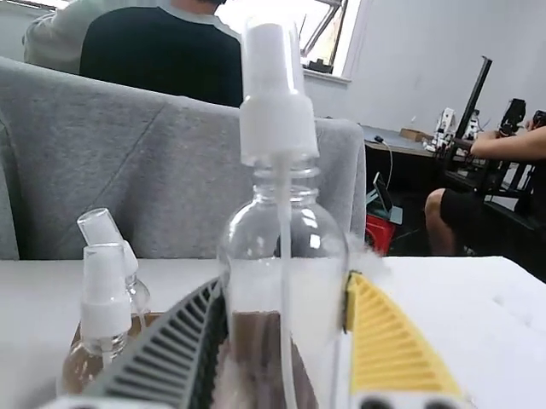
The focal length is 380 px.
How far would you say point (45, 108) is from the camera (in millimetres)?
421

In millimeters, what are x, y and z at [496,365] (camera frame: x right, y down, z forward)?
(234, 167, 407)

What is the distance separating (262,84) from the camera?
102 mm

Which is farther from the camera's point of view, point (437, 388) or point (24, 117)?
point (24, 117)

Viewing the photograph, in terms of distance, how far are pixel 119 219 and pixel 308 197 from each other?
44.9 cm

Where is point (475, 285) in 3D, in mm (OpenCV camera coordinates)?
(293, 114, 565)

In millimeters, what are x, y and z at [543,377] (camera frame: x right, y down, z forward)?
(282, 180, 400)

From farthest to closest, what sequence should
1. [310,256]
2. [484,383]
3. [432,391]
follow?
1. [484,383]
2. [310,256]
3. [432,391]

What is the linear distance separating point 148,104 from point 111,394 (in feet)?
1.342

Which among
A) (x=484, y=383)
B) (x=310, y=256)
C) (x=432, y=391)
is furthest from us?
(x=484, y=383)

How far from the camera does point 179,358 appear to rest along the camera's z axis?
0.300 ft

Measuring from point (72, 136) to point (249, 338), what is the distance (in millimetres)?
415

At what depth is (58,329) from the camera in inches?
14.39

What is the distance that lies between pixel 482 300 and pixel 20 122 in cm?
61.6

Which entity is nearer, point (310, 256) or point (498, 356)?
point (310, 256)

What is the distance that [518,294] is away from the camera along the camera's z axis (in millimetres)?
562

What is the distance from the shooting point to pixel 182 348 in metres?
0.095

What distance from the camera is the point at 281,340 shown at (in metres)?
0.114

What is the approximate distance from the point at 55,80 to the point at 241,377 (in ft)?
1.335

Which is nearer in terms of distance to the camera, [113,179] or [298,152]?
[298,152]

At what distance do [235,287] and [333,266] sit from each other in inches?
1.18

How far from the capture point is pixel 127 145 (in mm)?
462

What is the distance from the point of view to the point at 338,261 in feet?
0.384
